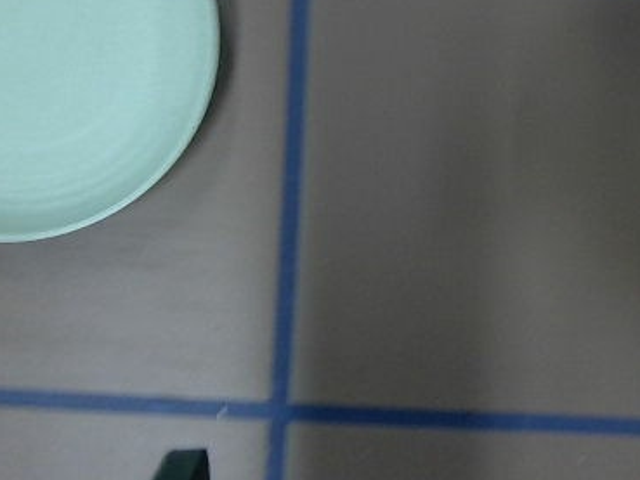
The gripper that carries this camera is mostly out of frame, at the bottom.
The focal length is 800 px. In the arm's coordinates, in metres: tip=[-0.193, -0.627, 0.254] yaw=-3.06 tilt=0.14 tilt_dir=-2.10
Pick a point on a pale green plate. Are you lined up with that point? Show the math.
Pale green plate: at (23, 11)
Spot straight below the gripper: (373, 290)
Offset right in the image ≈ -0.175 m
Offset up in the image ≈ 0.144 m
Image right, in the arm's axes = (cos(yaw), sin(yaw)) = (cos(-3.06), sin(-3.06)) = (-0.997, -0.082)
Image up, in the arm's axes = (-sin(yaw), cos(yaw)) = (0.082, -0.997)
Move = offset right × image right + offset up × image up = -0.175 × (-0.997, -0.082) + 0.144 × (0.082, -0.997) = (0.186, -0.129) m
Target = tip + move = (-0.193, -0.627) + (0.186, -0.129) = (-0.007, -0.756) m
Length of the move = √(0.186² + (-0.129)²) = 0.226 m
Lined up (within 0.02 m)? 0.226 ≥ 0.02, so no
